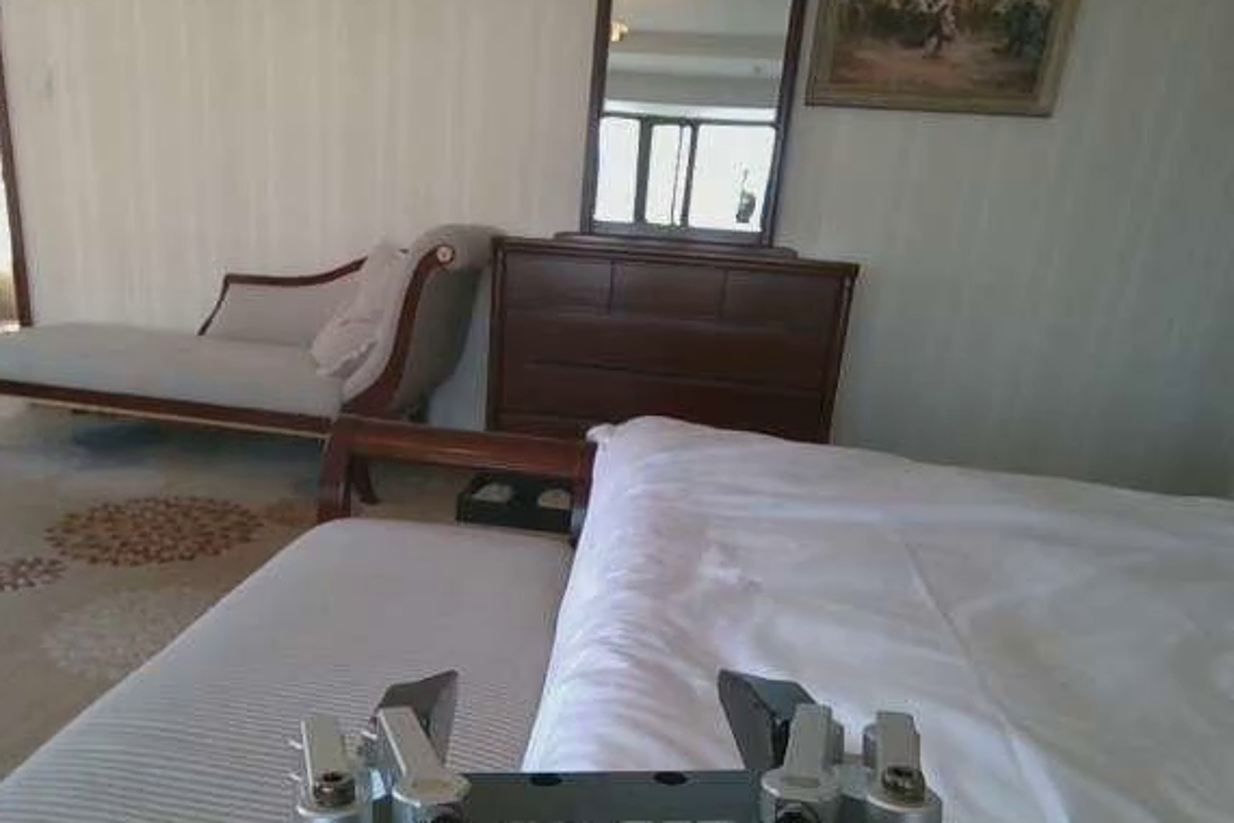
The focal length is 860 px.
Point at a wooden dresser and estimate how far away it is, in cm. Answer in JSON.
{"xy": [615, 330], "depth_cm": 284.4}
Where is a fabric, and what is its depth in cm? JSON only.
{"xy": [1048, 620], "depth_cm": 77.5}
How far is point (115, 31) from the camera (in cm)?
326.8
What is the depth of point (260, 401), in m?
2.813
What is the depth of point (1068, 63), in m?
2.825
